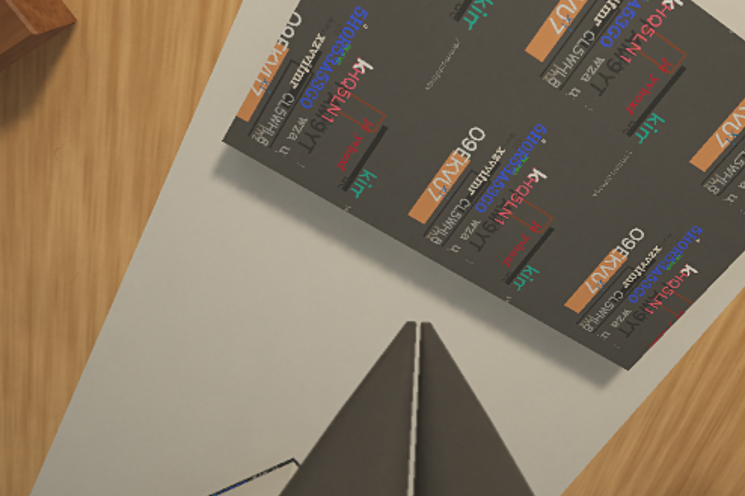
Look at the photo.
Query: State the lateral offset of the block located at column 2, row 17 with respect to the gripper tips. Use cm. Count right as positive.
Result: -16.3
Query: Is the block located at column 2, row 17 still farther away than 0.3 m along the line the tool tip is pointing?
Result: No.
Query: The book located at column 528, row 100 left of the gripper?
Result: No.
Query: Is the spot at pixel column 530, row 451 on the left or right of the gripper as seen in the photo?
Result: right
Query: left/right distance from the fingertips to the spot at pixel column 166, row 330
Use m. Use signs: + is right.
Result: -0.141
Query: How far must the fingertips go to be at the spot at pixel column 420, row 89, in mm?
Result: 144
